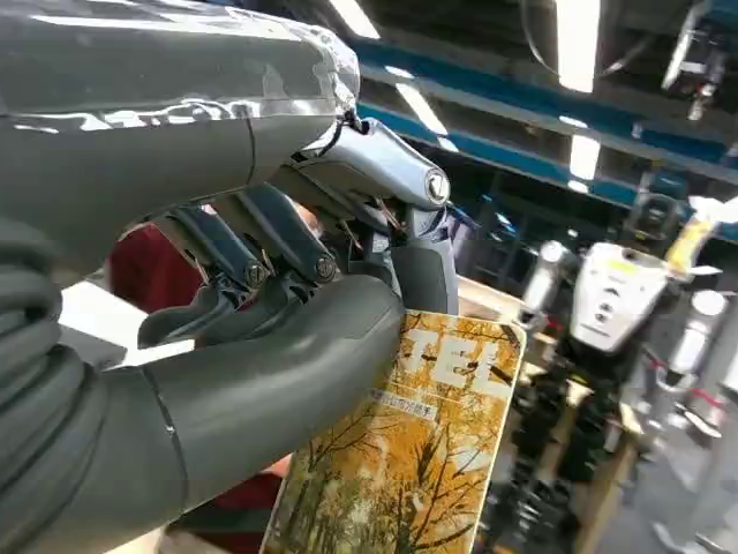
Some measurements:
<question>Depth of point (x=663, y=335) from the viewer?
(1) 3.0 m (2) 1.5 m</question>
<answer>(2) 1.5 m</answer>
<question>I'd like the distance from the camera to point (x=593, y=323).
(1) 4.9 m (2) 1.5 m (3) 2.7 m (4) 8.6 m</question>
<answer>(2) 1.5 m</answer>
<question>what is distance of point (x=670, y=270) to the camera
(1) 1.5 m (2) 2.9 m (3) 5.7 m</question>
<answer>(1) 1.5 m</answer>
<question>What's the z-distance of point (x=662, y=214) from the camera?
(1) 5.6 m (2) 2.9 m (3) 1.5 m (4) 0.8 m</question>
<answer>(3) 1.5 m</answer>
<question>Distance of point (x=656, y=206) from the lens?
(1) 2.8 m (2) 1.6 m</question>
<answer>(2) 1.6 m</answer>
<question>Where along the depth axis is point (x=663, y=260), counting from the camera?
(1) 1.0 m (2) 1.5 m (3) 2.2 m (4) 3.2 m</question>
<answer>(2) 1.5 m</answer>
